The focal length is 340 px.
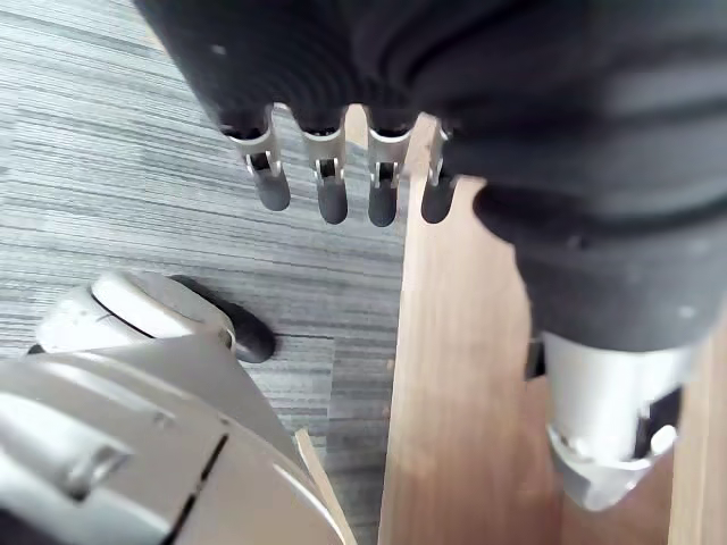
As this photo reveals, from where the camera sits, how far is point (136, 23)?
0.509m

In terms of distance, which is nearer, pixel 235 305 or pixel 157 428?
pixel 157 428

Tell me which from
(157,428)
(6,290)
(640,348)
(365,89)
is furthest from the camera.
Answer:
(6,290)

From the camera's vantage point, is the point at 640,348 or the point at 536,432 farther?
the point at 536,432

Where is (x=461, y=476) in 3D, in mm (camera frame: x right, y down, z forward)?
(151, 332, 591)

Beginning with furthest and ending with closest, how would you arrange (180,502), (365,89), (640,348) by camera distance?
(180,502) > (365,89) > (640,348)

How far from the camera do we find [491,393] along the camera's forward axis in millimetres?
607

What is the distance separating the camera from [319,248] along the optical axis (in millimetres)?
587

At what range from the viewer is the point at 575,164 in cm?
4.1

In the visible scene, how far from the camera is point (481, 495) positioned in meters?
0.598

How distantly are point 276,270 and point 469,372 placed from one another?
1.219 ft

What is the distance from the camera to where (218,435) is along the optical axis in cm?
11.9

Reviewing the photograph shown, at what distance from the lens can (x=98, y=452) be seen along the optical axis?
93 mm

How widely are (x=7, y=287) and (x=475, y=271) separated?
2.225 feet

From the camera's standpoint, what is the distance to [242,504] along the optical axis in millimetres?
97

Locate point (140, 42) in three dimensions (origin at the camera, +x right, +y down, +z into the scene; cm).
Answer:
(-34.6, -35.6, 51.0)

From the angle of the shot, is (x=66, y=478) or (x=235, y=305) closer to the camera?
(x=66, y=478)

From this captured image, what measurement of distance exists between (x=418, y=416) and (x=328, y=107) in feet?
1.868

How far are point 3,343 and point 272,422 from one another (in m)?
0.522

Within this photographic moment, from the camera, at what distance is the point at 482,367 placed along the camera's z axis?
0.603 metres

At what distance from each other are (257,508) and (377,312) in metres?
0.524

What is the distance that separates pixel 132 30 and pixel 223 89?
2.099ft

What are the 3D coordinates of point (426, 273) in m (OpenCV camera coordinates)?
(0.090, -0.016, 0.586)
